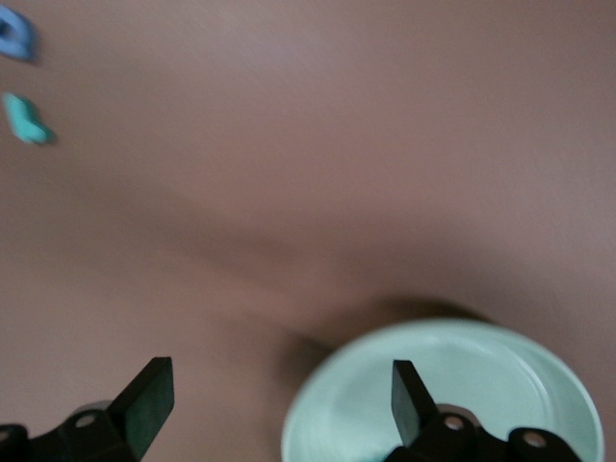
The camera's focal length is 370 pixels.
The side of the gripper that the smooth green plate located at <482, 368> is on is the right.
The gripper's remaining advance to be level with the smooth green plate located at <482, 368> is 7 centimetres.
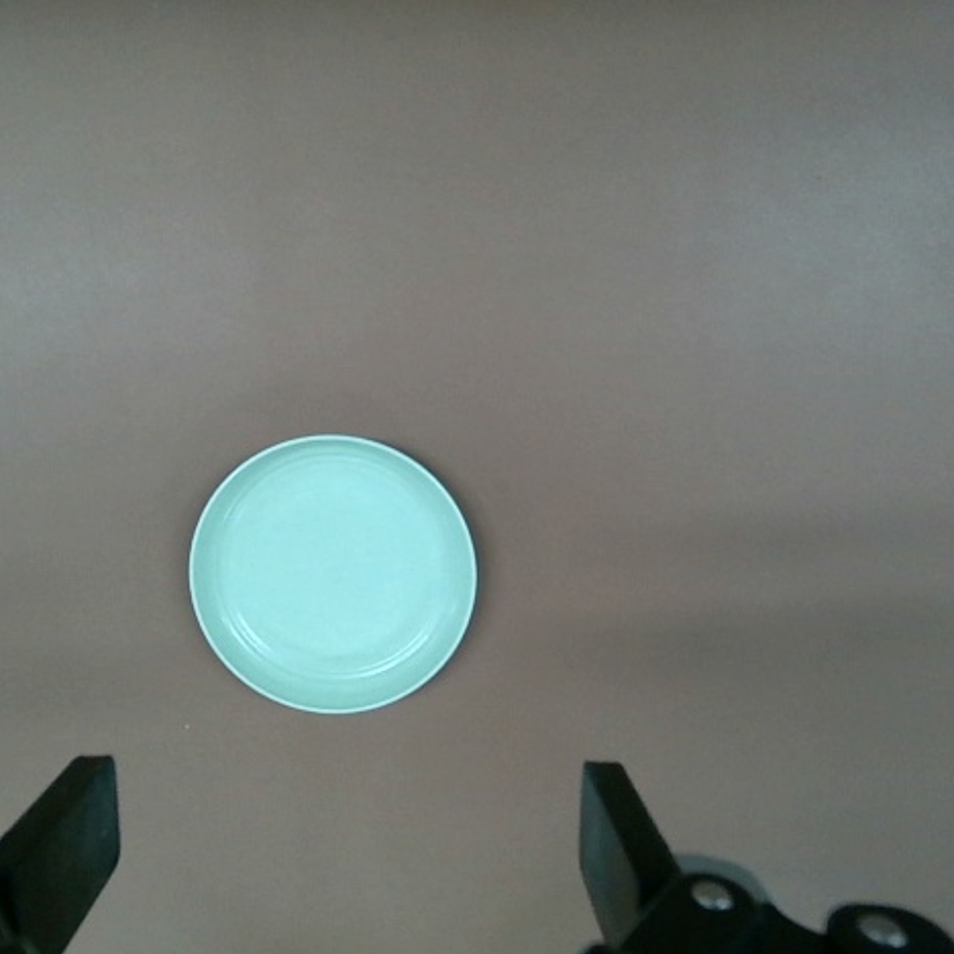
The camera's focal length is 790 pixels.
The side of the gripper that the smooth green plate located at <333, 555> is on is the left.
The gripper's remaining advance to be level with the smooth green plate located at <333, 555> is 40 centimetres.
